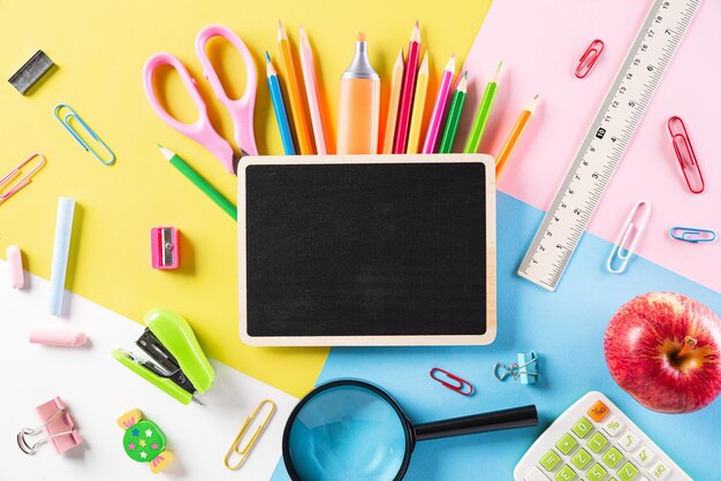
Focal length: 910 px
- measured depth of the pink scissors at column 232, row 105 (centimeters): 57
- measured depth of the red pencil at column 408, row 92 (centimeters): 56
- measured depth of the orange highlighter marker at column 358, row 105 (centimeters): 55
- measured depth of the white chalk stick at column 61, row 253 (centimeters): 58
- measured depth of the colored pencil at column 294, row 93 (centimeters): 57
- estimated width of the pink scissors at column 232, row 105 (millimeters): 65
